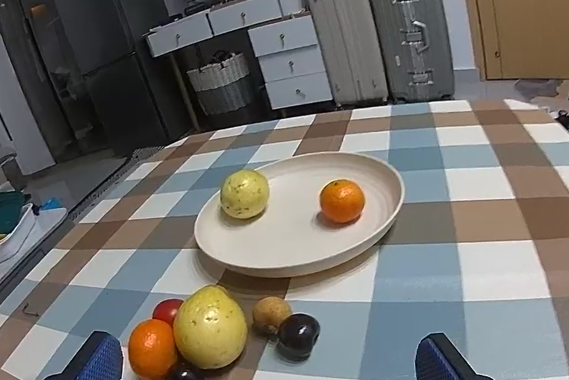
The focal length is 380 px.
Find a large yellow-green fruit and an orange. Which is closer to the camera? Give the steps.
Large yellow-green fruit: pixel (209, 326), depth ≈ 21.9 cm
Orange: pixel (342, 198), depth ≈ 31.9 cm
Depths: 21.9 < 31.9
Answer: large yellow-green fruit
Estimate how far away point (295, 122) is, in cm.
63.0
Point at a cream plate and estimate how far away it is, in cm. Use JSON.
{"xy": [290, 240], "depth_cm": 33.9}
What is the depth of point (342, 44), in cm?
169.7
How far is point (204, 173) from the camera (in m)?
0.547
